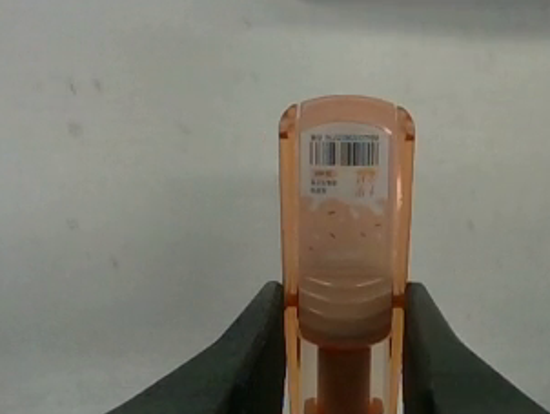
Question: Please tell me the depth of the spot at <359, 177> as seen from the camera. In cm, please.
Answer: 13.7 centimetres

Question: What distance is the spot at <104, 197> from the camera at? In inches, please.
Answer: 9.5 inches

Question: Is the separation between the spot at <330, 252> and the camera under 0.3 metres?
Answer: yes

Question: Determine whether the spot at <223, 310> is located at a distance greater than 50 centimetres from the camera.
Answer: no

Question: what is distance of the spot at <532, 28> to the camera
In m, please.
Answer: 0.238 metres

